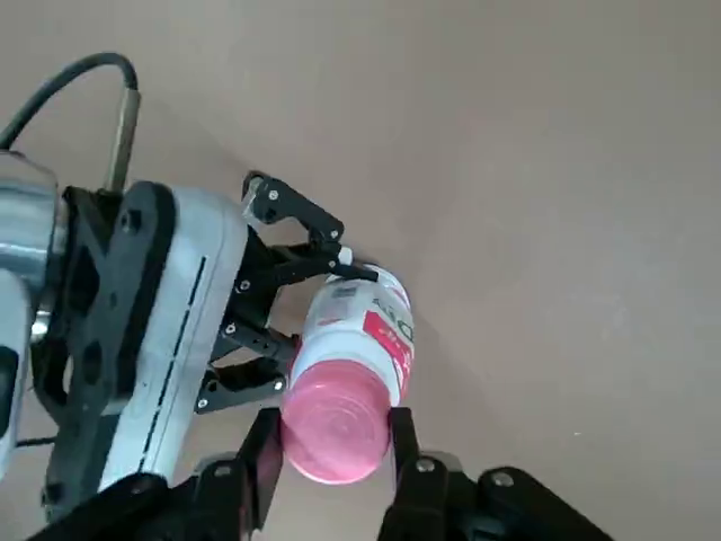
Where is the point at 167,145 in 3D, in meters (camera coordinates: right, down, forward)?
(-0.149, -0.097, 0.332)

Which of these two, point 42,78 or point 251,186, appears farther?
point 42,78

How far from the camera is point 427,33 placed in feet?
1.011

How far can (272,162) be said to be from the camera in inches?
12.92

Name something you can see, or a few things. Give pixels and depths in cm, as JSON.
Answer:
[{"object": "pink cap", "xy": [335, 423], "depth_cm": 14.1}]

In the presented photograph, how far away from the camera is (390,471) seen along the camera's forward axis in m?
0.358

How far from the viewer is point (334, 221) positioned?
9.07 inches

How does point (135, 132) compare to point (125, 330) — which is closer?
point (125, 330)

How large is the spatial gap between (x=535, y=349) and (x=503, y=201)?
117 millimetres

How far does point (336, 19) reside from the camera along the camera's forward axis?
1.020 feet

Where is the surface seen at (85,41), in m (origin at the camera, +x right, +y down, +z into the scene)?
(-0.207, -0.173, 0.324)

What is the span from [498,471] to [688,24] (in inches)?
13.67

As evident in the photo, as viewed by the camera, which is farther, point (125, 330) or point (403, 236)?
point (403, 236)

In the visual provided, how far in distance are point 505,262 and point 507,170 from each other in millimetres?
67

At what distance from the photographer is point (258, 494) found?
11.4cm

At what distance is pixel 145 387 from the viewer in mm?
135

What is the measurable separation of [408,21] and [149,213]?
265 mm

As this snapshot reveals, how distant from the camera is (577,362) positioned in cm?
33.4
